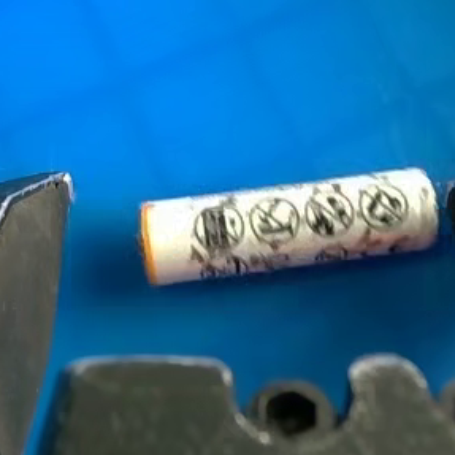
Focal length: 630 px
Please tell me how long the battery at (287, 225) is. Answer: 1.9 inches
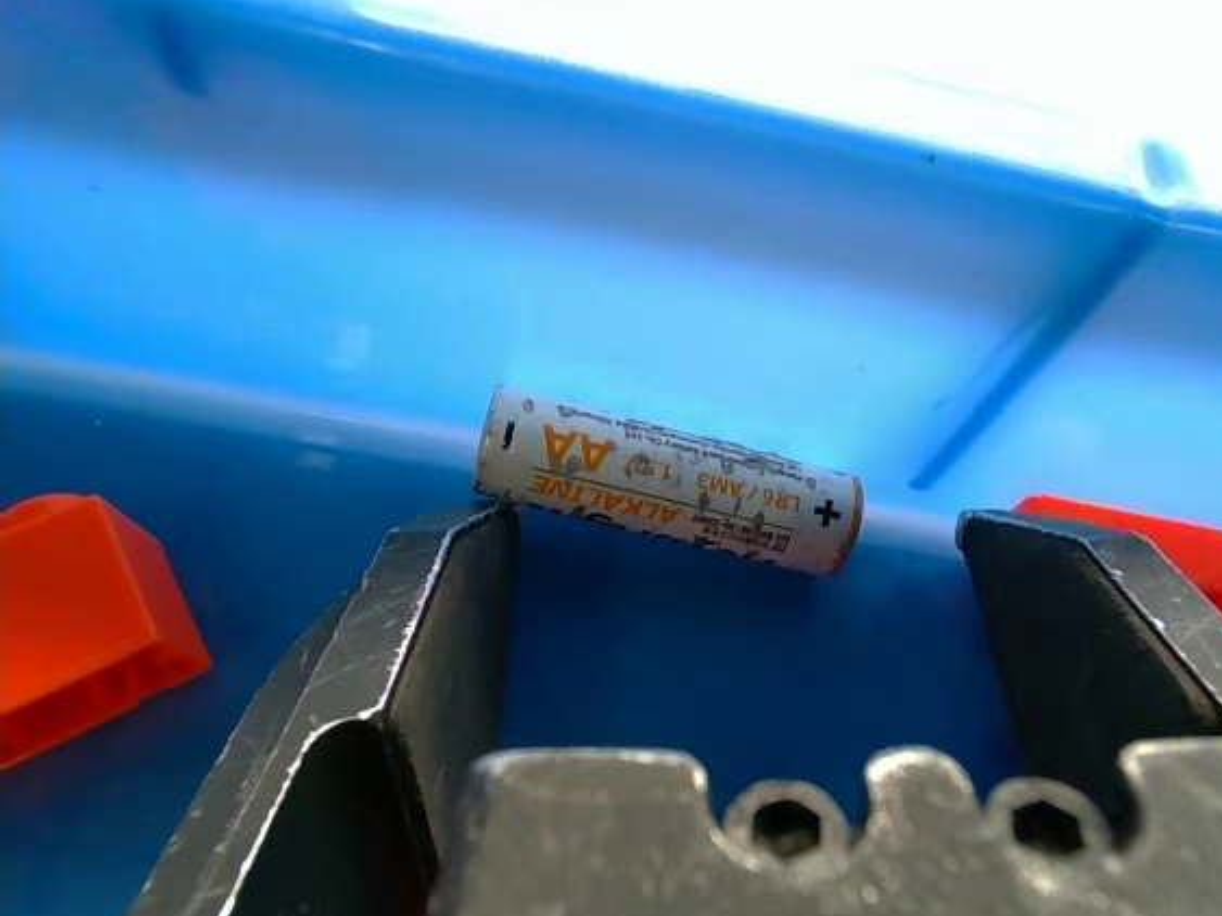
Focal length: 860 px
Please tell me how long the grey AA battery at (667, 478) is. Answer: 1.8 inches
